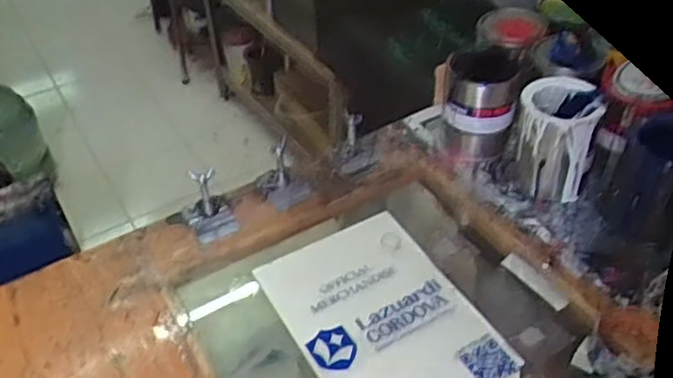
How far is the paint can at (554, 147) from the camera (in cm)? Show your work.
Edges: (559, 76), (560, 203)
Physical size ≈ 18.4 cm
Apparent size = √((560 - 559)² + (203 - 76)²) = 127 px
Focal length ≈ 690 px
Distance from the camera = focal length · physical size / apparent size = 690 · 18.4 / 127 = 100.0 cm
